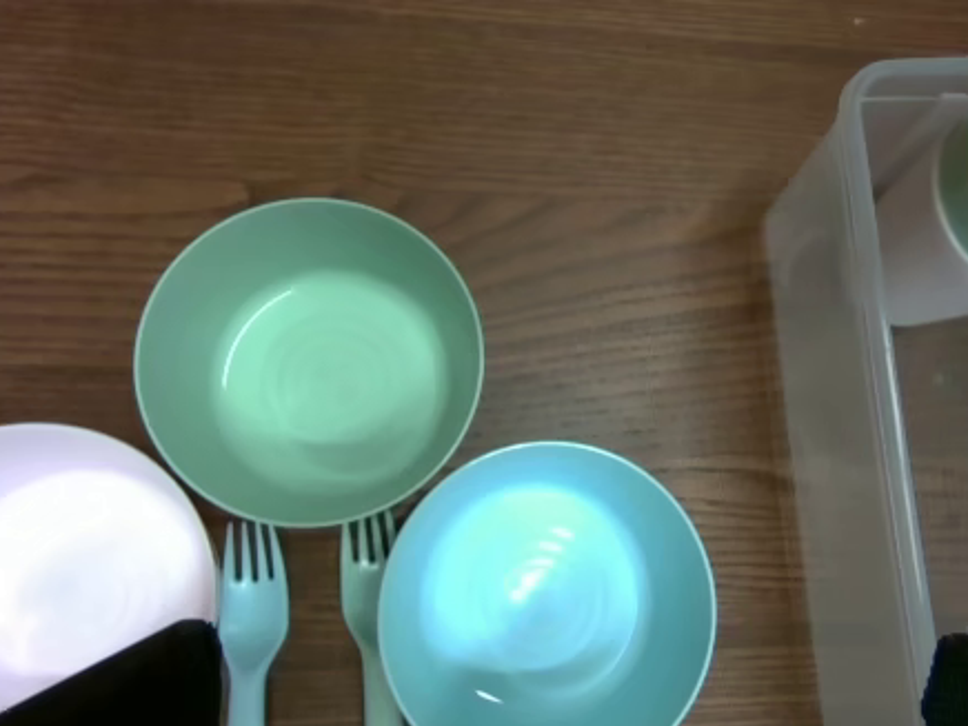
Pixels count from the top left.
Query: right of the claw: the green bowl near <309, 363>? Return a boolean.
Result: false
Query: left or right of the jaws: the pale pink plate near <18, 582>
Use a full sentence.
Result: The lateral correction needed for the pale pink plate near <18, 582> is to the left.
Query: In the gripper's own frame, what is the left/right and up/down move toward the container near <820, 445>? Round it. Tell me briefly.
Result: It's 4 inches right and 3 inches down.
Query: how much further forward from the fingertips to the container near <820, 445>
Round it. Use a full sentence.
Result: Depth-wise, along the approach, the container near <820, 445> lies in front of the fingers by 7 inches.
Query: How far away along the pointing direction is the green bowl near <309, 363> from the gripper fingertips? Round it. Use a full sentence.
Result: Along the gripper's pointing direction, the green bowl near <309, 363> lies ahead of the fingertips by 8 inches.
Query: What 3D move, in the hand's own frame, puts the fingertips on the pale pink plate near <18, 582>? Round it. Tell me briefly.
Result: It's 8 inches left, 4 inches down and 5 inches forward.
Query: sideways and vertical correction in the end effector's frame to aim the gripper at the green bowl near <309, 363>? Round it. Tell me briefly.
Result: Shift 4 inches left and 2 inches down.
